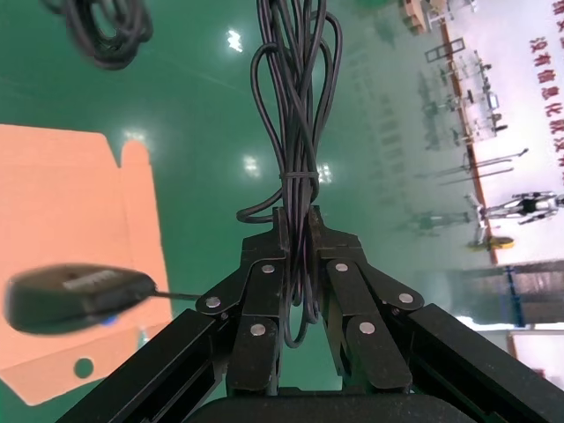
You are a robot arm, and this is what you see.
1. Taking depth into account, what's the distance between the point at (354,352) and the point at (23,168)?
The distance is about 484 mm.
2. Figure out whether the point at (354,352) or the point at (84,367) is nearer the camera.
The point at (354,352) sits closer.
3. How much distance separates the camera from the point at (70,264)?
About 465 mm from the camera.
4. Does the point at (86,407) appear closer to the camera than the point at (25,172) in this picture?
Yes.
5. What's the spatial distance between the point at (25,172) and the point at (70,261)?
approx 117 mm
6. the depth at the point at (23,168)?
439 mm, roughly.
